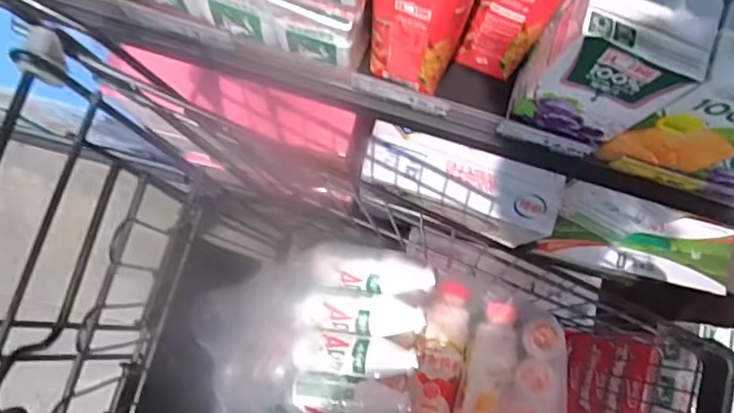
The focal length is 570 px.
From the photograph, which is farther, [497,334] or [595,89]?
[497,334]

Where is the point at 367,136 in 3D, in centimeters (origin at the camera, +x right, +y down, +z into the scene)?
(0.4, -8.6, 73.6)

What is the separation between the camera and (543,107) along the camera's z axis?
1.575 feet

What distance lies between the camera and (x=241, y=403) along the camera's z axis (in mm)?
674

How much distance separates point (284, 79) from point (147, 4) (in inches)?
4.86

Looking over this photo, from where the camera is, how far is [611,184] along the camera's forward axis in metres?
0.57

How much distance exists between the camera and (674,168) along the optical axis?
1.650ft

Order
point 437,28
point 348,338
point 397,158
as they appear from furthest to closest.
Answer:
point 397,158, point 348,338, point 437,28

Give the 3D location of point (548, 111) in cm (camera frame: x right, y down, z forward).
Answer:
(15.8, -8.2, 48.1)

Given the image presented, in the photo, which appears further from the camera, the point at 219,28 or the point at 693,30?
the point at 219,28

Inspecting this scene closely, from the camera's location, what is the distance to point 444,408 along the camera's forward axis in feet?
2.19

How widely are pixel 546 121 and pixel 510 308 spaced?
258mm

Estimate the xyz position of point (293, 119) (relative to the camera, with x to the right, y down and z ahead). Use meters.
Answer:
(-0.078, -0.096, 0.674)

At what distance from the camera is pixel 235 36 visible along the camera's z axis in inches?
20.70

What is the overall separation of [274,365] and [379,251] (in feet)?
0.62

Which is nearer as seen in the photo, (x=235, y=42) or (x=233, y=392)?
(x=235, y=42)

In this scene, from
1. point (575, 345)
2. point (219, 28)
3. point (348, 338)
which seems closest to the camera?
point (219, 28)

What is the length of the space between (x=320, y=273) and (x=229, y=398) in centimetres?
18.1

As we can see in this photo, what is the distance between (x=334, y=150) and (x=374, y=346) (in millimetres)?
228

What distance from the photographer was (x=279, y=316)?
0.68 m

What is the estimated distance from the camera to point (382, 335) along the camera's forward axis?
645 millimetres

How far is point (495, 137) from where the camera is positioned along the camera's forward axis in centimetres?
54.9

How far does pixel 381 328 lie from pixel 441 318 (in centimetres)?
9.2
